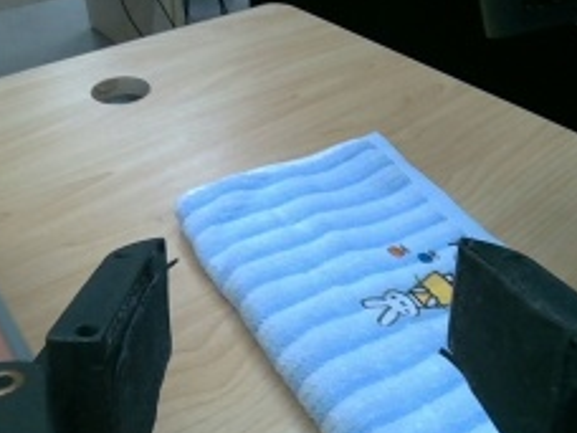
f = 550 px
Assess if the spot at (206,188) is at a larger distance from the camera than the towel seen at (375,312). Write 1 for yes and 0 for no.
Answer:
1
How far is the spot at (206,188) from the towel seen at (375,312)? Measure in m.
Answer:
0.127 m
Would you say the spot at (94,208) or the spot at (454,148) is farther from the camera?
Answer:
the spot at (454,148)
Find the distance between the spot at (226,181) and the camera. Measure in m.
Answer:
0.335 m
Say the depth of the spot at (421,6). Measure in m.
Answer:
1.157 m
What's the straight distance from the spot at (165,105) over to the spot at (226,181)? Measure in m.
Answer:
0.144 m
